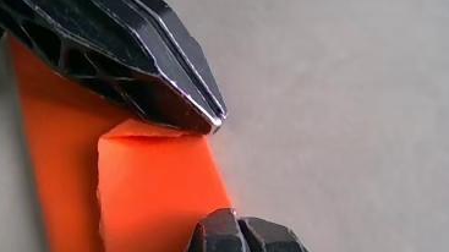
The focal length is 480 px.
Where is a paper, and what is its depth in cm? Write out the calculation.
Position in the image: (147, 235)
Edges: (47, 237), (229, 199)
Apparent span = sqrt((229 - 47)^2 + (237 - 199)^2) = 186 px
Actual span ≈ 4.2 cm
Depth = focal length * actual span / apparent span = 480 * 4.2 / 186 = 10.8 cm
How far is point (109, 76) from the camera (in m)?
0.109
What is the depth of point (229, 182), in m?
0.112
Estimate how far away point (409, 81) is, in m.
0.126
